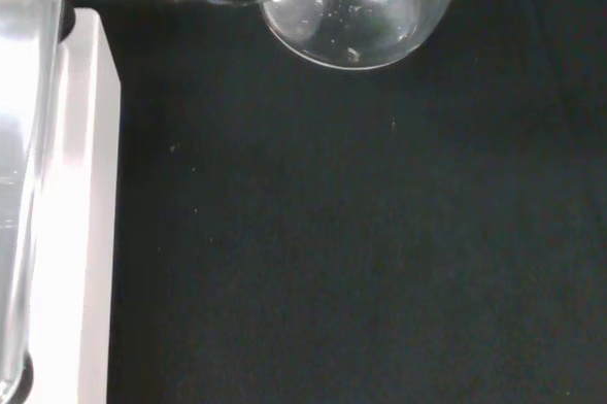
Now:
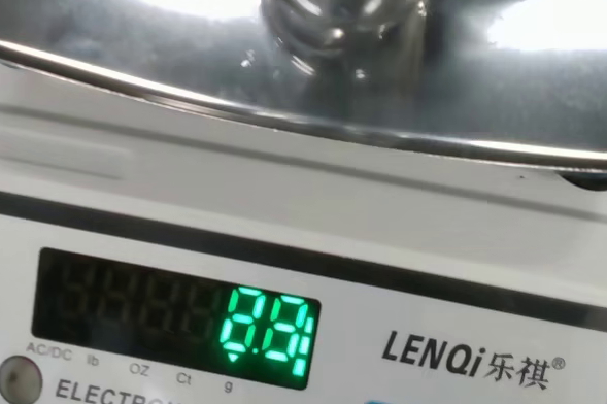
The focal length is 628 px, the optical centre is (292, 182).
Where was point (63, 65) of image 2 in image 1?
out of view
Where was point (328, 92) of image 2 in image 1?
out of view
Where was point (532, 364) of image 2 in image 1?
out of view
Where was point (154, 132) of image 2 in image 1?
out of view
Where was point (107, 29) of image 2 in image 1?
out of view
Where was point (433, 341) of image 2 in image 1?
out of view
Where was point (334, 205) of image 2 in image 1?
out of view
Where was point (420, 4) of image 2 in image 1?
out of view
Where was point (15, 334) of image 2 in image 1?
out of view
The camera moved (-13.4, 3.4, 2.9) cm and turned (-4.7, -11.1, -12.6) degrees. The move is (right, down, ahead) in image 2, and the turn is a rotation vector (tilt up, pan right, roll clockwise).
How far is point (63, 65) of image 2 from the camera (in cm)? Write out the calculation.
Match in image 1: out of view, so can't triangulate
Estimated depth ~ 15.8 cm
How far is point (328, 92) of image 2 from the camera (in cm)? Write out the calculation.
Match in image 1: out of view, so can't triangulate
Estimated depth ~ 16.0 cm
